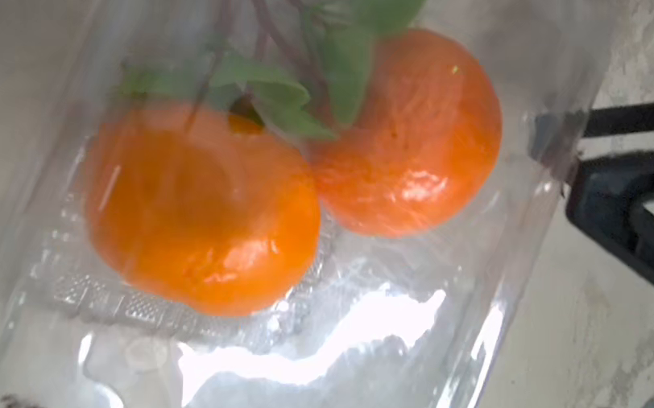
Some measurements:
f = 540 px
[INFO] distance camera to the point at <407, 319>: 0.237 m
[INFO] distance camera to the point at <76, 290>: 0.164 m
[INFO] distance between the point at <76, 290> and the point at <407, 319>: 0.132 m
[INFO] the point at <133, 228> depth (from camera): 0.135 m
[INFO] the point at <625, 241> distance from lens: 0.137 m
